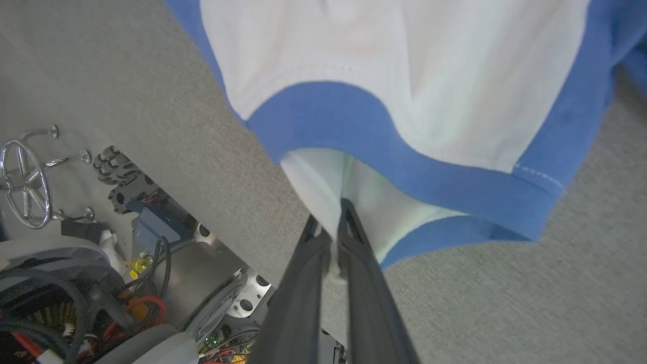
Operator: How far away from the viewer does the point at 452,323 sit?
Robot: around 12.9 centimeters
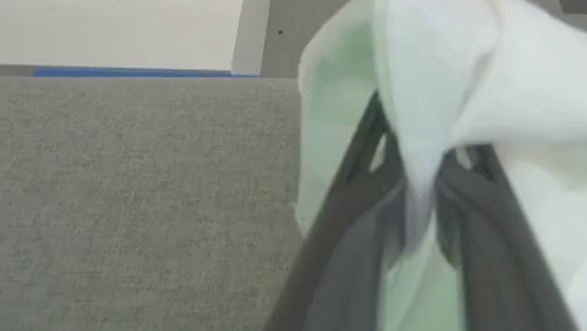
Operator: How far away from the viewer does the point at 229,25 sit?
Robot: around 52.7 centimeters
